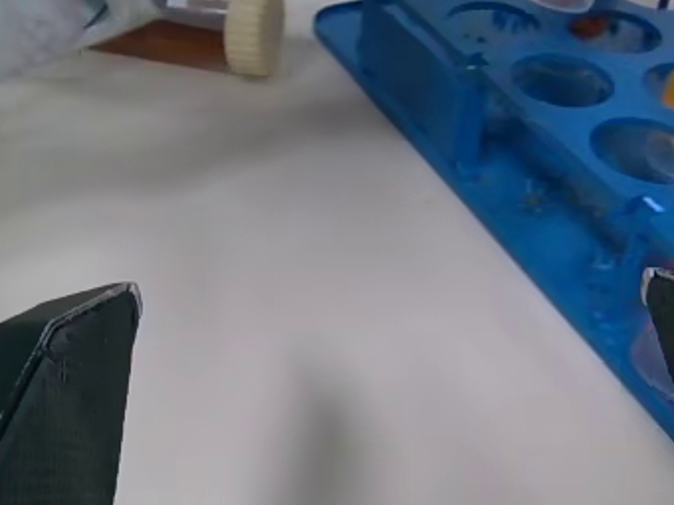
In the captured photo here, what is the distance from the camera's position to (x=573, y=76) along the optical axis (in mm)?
222

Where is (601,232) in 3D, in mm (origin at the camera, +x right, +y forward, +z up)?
(73, 216, 5)

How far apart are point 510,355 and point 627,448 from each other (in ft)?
0.116

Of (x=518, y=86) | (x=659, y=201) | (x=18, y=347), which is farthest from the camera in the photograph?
(x=518, y=86)

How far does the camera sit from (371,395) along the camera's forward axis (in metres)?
0.182

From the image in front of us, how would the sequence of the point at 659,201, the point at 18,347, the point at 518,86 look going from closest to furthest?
the point at 18,347, the point at 659,201, the point at 518,86

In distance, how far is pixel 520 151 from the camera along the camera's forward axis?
0.239 meters

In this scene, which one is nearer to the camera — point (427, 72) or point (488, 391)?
point (488, 391)

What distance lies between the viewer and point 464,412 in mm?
180

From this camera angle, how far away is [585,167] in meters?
0.182

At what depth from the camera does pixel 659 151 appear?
0.197 metres

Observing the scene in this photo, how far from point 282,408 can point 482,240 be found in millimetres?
85

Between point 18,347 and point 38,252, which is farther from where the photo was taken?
point 38,252

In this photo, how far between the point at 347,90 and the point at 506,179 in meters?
0.077

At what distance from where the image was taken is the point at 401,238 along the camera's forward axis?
0.743 ft

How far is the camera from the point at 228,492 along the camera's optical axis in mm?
161

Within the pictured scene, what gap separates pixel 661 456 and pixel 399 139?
0.440 ft

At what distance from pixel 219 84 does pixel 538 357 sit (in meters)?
0.154

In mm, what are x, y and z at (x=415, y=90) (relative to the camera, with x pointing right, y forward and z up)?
(25, 255, 52)

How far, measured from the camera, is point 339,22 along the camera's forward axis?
31.1 centimetres

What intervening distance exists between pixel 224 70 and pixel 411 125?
0.075 metres

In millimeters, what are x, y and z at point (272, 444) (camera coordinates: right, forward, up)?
(-14, 170, -43)
